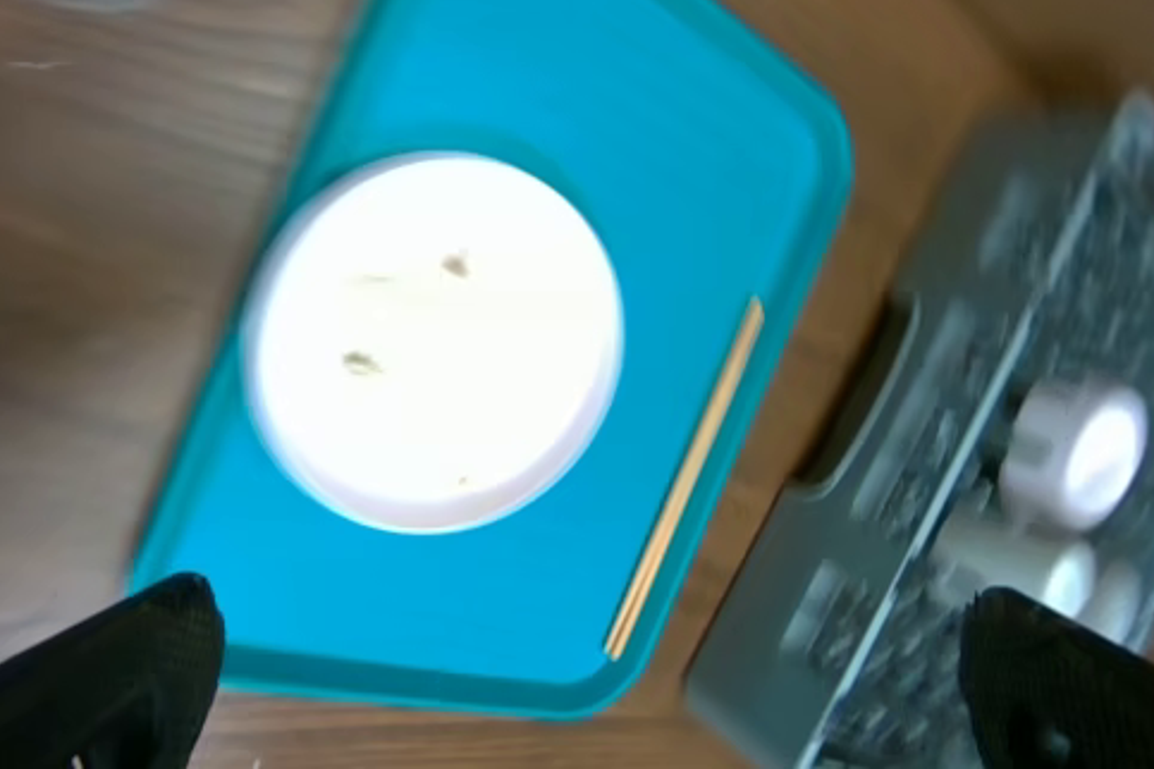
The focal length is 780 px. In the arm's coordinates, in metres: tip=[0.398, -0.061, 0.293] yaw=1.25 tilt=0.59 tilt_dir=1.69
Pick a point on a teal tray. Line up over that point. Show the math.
Teal tray: pixel (548, 56)
Spot straight below the gripper: (247, 293)
Gap right in the picture ~ 0.151 m
Gap up in the picture ~ 0.111 m
Picture right, in the arm's axes = (cos(yaw), sin(yaw)) = (cos(1.25), sin(1.25)) = (0.315, 0.949)
Picture up, in the arm's axes = (-sin(yaw), cos(yaw)) = (-0.949, 0.315)
Move = gap right * picture right + gap up * picture up = 0.151 * (0.315, 0.949) + 0.111 * (-0.949, 0.315) = (-0.058, 0.178) m
Goal = tip + move = (0.398, -0.061) + (-0.058, 0.178) = (0.340, 0.117) m
Distance to move = sqrt((-0.058)**2 + 0.178**2) = 0.187 m
Lined up already (within 0.02 m)? 0.187 >= 0.02, so no
